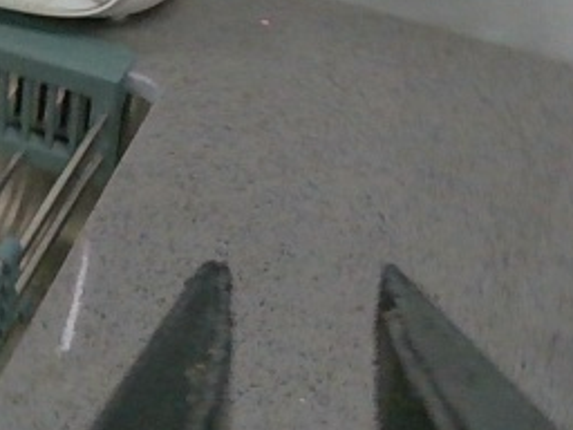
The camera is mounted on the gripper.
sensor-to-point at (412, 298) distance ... 9.3 cm.
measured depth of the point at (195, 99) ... 56.3 cm.
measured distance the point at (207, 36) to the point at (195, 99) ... 8.2 cm.
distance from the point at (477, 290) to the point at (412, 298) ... 39.5 cm.
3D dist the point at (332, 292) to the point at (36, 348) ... 14.8 cm.
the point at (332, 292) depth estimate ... 45.5 cm.
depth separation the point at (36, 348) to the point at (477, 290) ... 8.5 cm.
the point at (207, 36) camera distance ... 62.6 cm.
